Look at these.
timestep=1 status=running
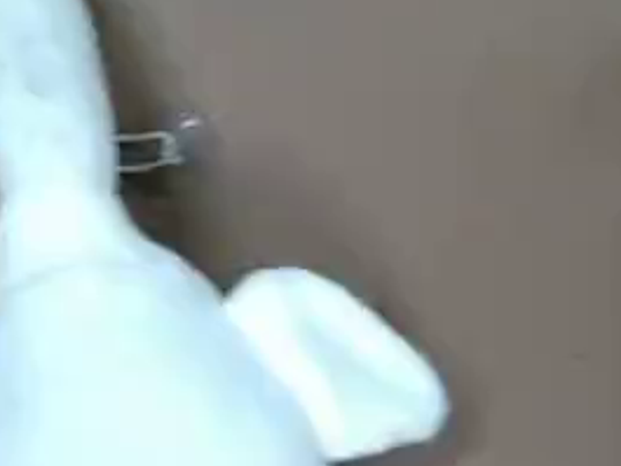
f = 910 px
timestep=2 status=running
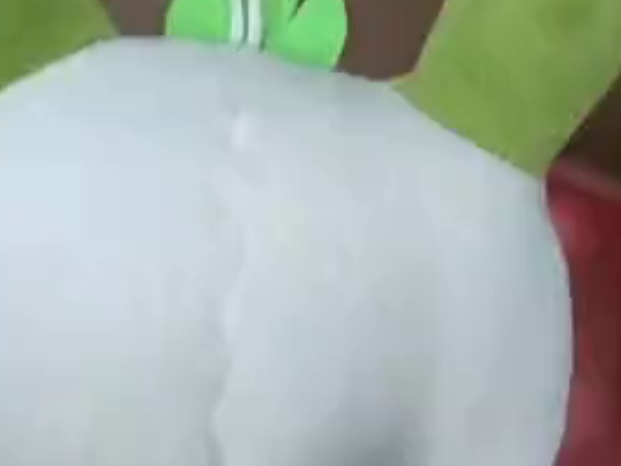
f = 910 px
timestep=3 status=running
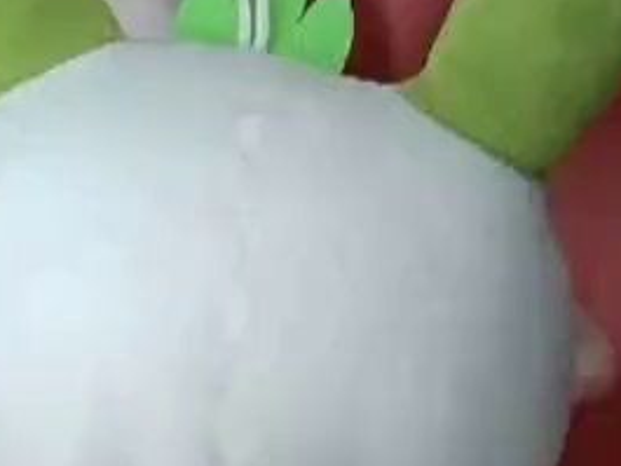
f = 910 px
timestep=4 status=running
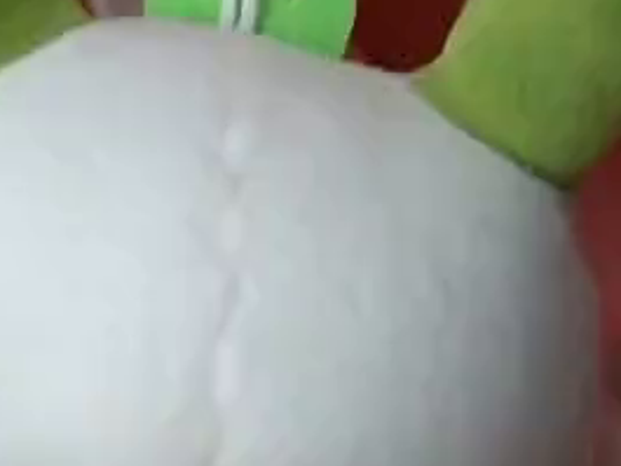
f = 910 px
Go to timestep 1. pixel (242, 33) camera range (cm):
29.6
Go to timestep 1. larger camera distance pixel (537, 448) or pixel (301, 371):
pixel (537, 448)
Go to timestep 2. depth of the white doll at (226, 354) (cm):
13.1
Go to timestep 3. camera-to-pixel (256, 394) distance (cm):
13.1
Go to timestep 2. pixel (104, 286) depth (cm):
13.1
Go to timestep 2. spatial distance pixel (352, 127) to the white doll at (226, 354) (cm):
4.0
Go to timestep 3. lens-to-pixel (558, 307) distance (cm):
15.2
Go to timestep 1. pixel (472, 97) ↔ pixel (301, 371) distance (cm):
11.4
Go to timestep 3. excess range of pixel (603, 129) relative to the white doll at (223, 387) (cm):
18.6
